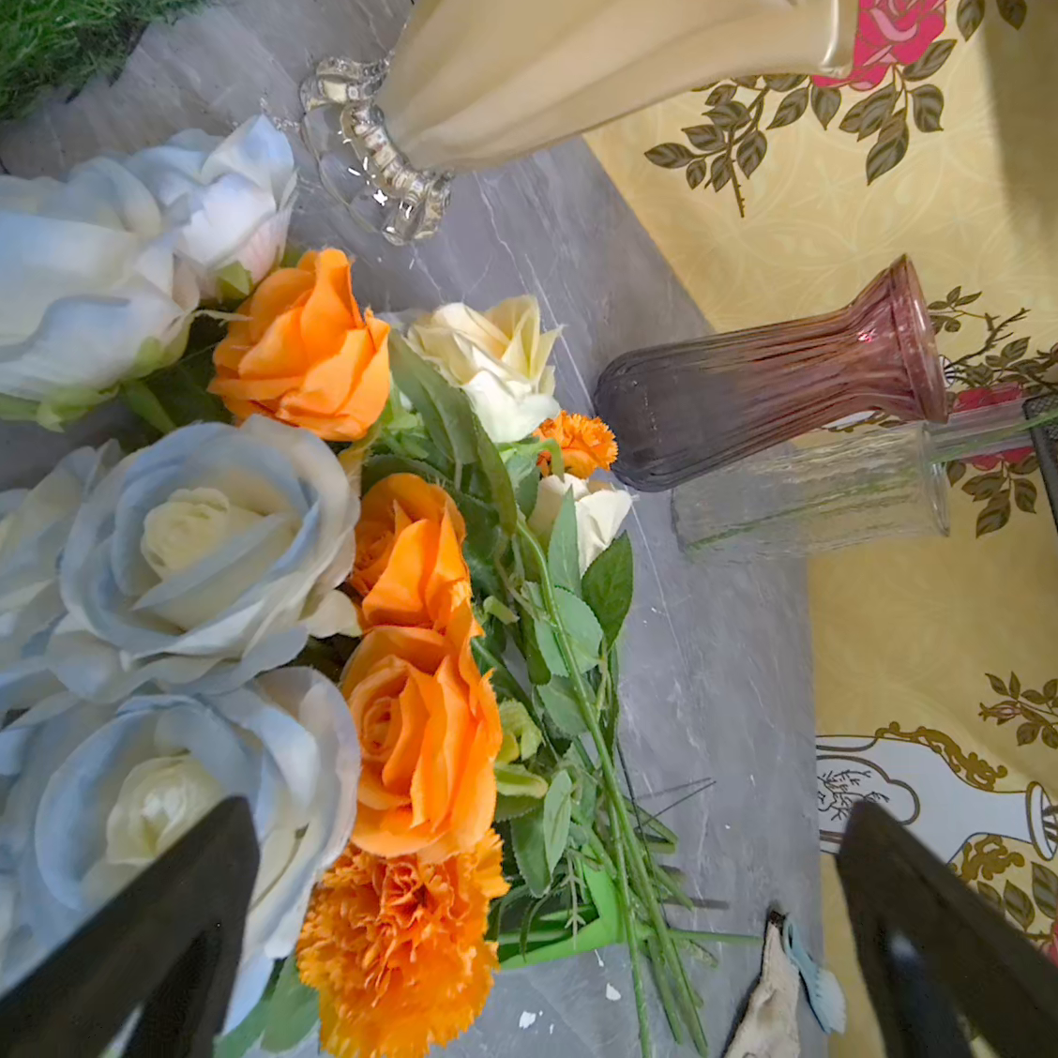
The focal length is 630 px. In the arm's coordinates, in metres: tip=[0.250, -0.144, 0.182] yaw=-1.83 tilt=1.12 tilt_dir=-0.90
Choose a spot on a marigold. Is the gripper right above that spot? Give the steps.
Marigold: pixel (394, 950)
Where the gripper would land: (108, 769)
Gap right in the picture: about 0.071 m
Gap up in the picture: about -0.050 m
Picture right, in the arm's axes = (cos(yaw), sin(yaw)) = (cos(-1.83), sin(-1.83)) = (-0.256, -0.967)
Picture up, in the arm's axes = (-sin(yaw), cos(yaw)) = (0.967, -0.256)
Move = gap right * picture right + gap up * picture up = 0.071 * (-0.256, -0.967) + (-0.050) * (0.967, -0.256) = (-0.067, -0.056) m
New position = tip + move = (0.250, -0.144) + (-0.067, -0.056) = (0.183, -0.200) m
Length of the move = sqrt((-0.067)^2 + (-0.056)^2) = 0.087 m
Lined up (within 0.02 m)? 0.087 >= 0.02, so no
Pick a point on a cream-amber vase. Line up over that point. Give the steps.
Cream-amber vase: pixel (563, 28)
Where the gripper would land: (108, 769)
Gap right in the picture: about 0.055 m
Gap up in the picture: about 0.243 m
Picture right, in the arm's axes = (cos(yaw), sin(yaw)) = (cos(-1.83), sin(-1.83)) = (-0.256, -0.967)
Picture up, in the arm's axes = (-sin(yaw), cos(yaw)) = (0.967, -0.256)
Move = gap right * picture right + gap up * picture up = 0.055 * (-0.256, -0.967) + 0.243 * (0.967, -0.256) = (0.221, -0.115) m
New position = tip + move = (0.250, -0.144) + (0.221, -0.115) = (0.471, -0.259) m
Length of the move = sqrt(0.221^2 + (-0.115)^2) = 0.249 m
Lined up already (within 0.02 m)? 0.249 >= 0.02, so no
